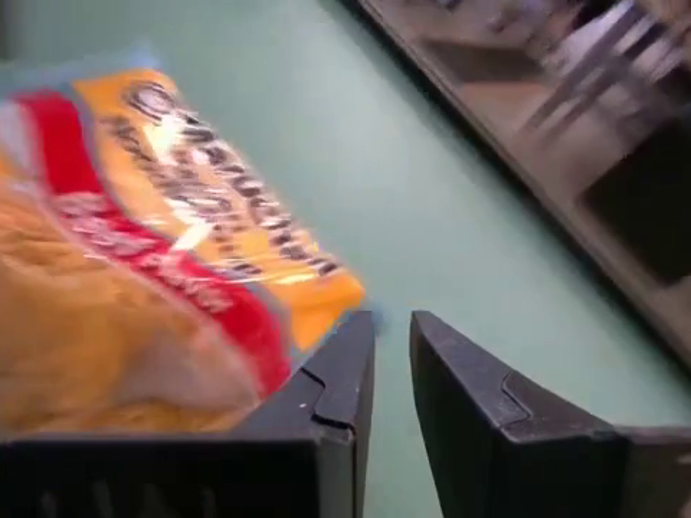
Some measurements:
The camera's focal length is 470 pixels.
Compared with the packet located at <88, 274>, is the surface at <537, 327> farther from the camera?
Yes
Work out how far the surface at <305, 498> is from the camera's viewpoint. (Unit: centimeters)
Maybe 3.4 centimeters.
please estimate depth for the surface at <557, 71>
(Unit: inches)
It's 71.5 inches away.
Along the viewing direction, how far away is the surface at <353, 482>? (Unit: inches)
Roughly 2.4 inches from the viewpoint.
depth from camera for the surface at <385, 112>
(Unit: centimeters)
Approximately 29.5 centimeters.
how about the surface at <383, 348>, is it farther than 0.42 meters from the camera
No
